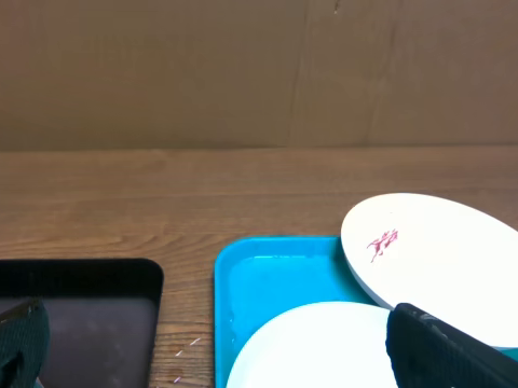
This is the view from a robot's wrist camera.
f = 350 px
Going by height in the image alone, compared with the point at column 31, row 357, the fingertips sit higher.
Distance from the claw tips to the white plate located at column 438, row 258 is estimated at 33.9 cm.
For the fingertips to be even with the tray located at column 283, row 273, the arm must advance 20.4 cm.
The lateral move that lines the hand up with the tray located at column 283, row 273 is 6.4 cm to the right.
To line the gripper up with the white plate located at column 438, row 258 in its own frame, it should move 22.2 cm to the right and 13.8 cm down.
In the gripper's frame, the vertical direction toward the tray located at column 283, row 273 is down.
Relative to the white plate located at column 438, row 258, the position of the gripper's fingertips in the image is lower.
